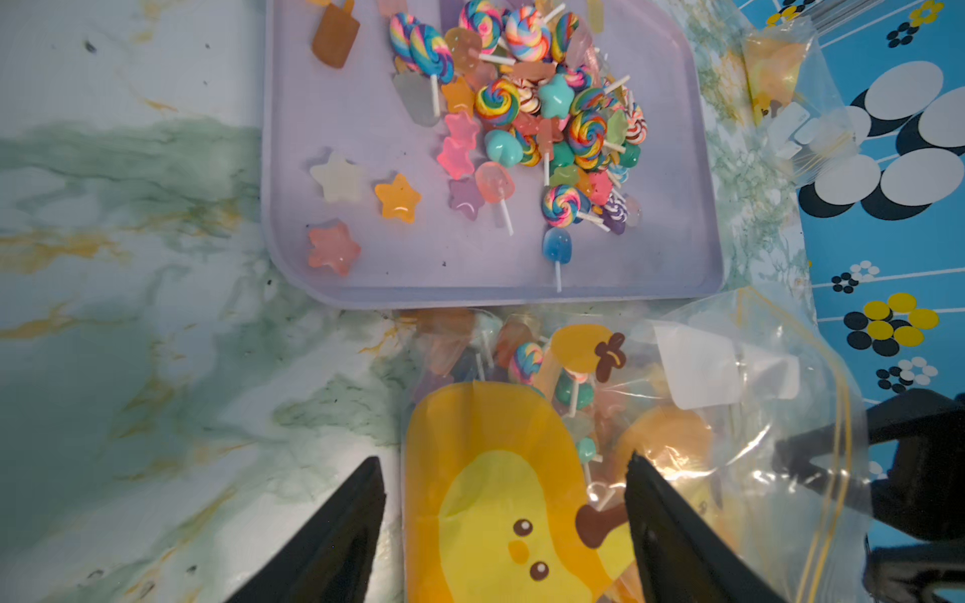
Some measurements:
Along the gripper's pointing direction, the batch @ column 522, row 360 lies ahead of the fingertips by 6.7 centimeters.
Taken left-right from the claw, the batch @ column 522, row 360 is located 1.2 centimeters right.
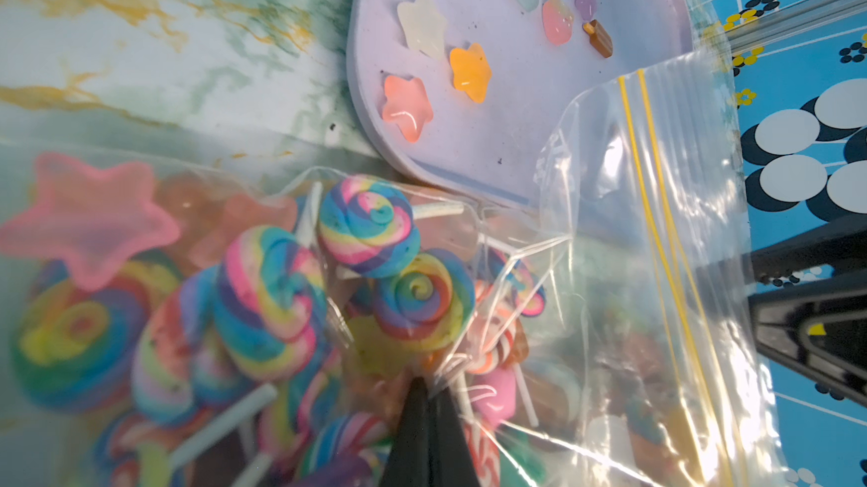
Along the gripper's pointing direction, the tray @ column 496, row 133 lies ahead of the fingertips by 8.7 centimeters.
Taken left-right from the claw, the tray @ column 496, row 133 is located 3.4 centimeters right.
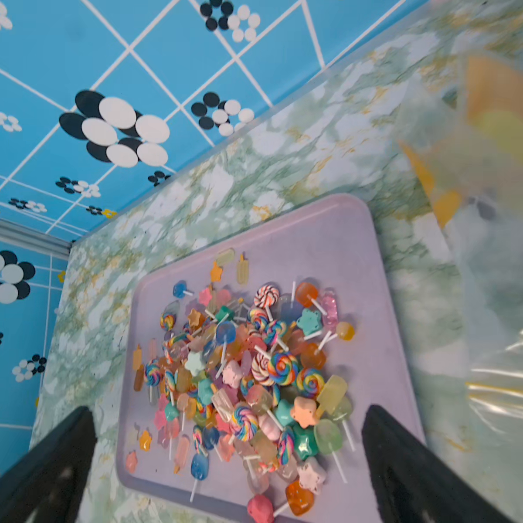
Along the gripper's pointing direction, the tray @ column 329, row 239 lies ahead of the fingertips by 20.3 centimeters.
Taken left-right from the claw, the tray @ column 329, row 239 is located 10.6 centimeters right.
